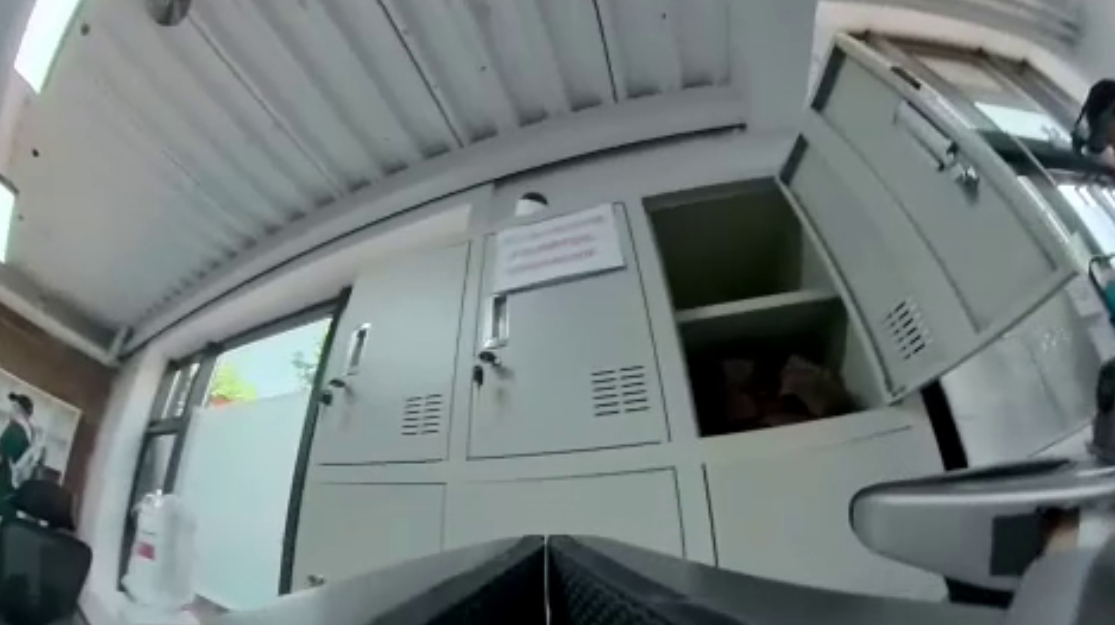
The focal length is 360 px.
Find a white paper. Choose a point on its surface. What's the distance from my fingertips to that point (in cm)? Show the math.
Where the fingertips would meet: at (567, 528), depth ≈ 11.0 cm
White paper: at (555, 245), depth ≈ 57.7 cm
Forward = object depth - fingertip depth = 57.7 - 11.0 = 46.7 cm
Right of the fingertips ≈ 1.2 cm
Down from the fingertips ≈ -25.0 cm
Total distance = √(forward² + right² + down²) = √(46.7² + 1.2² + (-25.0)²) = 53.0 cm
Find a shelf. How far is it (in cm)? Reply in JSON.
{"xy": [750, 310], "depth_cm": 49.0}
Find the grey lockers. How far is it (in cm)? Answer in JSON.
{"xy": [567, 352], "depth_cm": 48.5}
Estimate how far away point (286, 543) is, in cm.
129.4
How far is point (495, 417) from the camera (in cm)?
47.5
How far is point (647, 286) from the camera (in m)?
0.491
